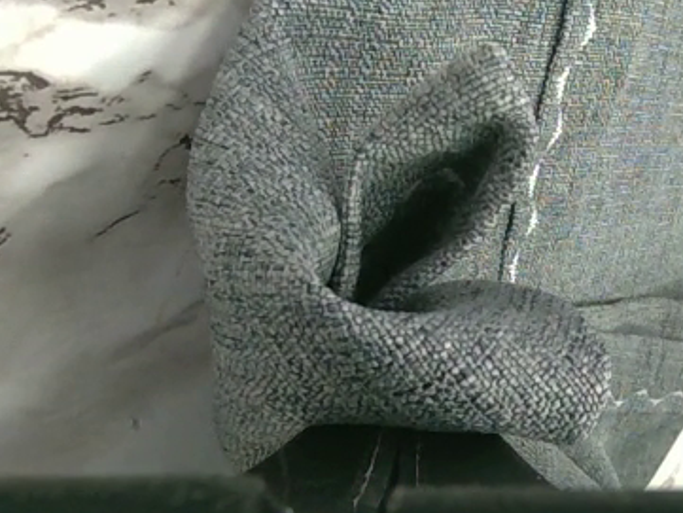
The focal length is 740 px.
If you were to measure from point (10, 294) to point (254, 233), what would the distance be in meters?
0.033

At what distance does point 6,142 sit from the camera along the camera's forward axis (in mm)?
99

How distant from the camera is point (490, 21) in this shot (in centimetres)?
14.4

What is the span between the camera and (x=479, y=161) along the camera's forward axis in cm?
12.8

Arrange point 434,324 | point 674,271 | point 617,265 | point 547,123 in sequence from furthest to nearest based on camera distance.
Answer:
point 674,271 → point 617,265 → point 547,123 → point 434,324

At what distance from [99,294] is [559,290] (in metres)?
0.124

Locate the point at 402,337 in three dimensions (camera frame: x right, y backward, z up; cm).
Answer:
(0.8, -9.4, -1.0)

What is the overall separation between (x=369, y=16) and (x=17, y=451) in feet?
0.280

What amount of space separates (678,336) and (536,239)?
106mm

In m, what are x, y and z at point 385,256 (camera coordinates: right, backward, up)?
(0.008, -0.133, 0.000)

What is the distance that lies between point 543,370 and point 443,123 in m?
0.046

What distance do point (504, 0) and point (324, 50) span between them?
46mm

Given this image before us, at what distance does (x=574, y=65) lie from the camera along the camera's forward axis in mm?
166

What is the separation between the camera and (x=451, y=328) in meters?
0.096

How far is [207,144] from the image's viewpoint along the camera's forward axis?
0.359 ft

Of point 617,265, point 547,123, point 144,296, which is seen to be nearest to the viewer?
point 144,296

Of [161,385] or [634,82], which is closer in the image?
[161,385]

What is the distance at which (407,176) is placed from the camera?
128 millimetres

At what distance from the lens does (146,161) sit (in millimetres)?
111

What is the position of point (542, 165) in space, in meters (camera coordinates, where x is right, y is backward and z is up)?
(0.047, -0.170, 0.021)

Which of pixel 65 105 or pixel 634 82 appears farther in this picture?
pixel 634 82

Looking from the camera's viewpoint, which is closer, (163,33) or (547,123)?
(163,33)

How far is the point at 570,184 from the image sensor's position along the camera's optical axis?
0.595ft
